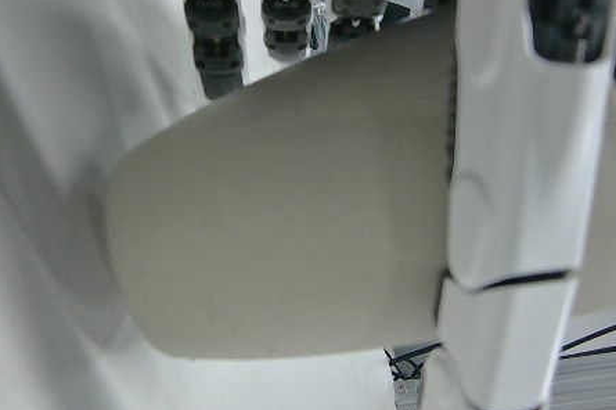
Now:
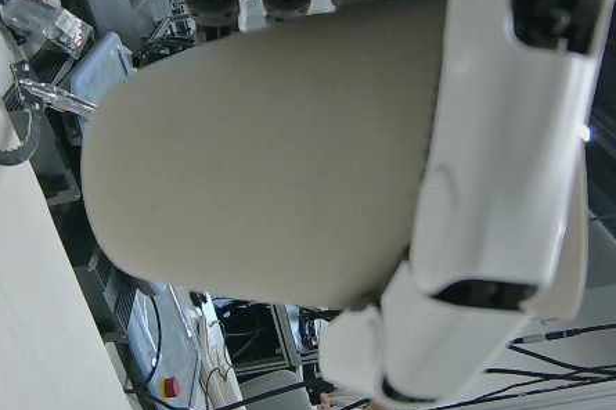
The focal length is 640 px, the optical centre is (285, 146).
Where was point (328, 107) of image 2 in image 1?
moved
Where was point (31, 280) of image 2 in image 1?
hidden
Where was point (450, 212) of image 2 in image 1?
moved
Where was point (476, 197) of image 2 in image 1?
moved
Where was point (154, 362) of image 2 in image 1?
hidden
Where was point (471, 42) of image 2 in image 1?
moved
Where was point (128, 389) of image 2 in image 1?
hidden
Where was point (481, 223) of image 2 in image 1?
moved
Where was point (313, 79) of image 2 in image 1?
moved
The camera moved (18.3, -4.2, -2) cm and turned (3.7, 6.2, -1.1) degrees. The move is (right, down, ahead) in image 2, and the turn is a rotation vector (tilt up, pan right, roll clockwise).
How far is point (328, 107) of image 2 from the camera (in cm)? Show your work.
Match in image 1: it moved, so can't triangulate
Depth by eye ~ 10.4 cm
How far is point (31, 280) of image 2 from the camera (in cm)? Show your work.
Match in image 1: hidden, so can't triangulate
Depth by eye ~ 52.9 cm
